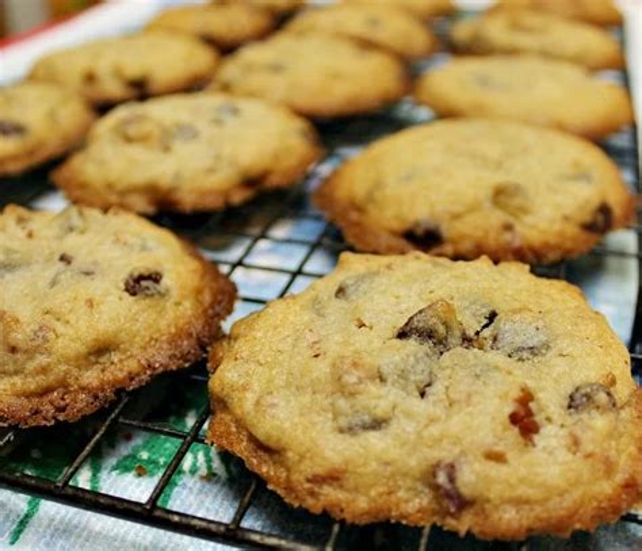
Looking at this photo, what's the depth of the baked cookie @ (477, 192) in centimetres? Tell me briefly.

I'd estimate 25.5 cm.

the surface at (149, 145) further than 60 cm from cam

no

How far away does the chocolate chip @ (434, 326) sit from the point where this was shot in centimetres? Tell me briefly.

Roughly 20.4 cm from the viewpoint.

